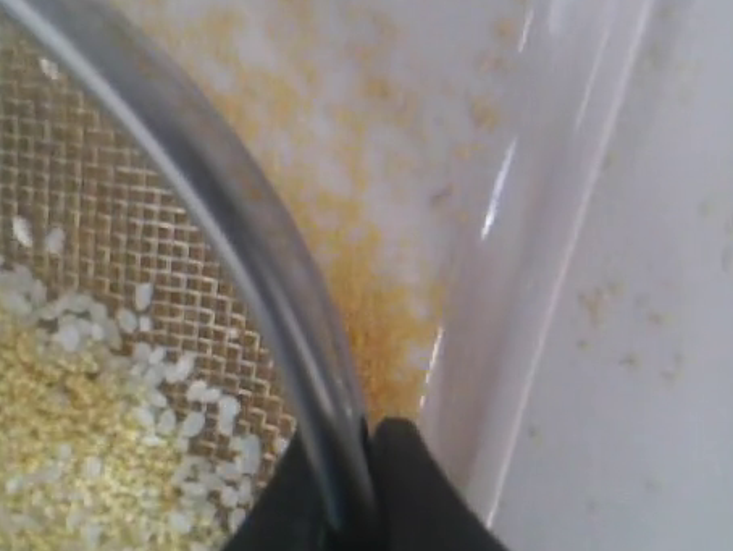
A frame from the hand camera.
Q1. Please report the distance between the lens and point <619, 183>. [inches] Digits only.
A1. 5.5

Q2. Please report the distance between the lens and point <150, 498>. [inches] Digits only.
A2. 5.9

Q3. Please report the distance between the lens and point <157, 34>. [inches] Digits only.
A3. 5.6

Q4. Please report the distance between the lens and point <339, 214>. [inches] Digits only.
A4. 5.9

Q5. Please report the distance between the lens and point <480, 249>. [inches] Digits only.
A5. 5.8

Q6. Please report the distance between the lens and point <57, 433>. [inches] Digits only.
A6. 5.9

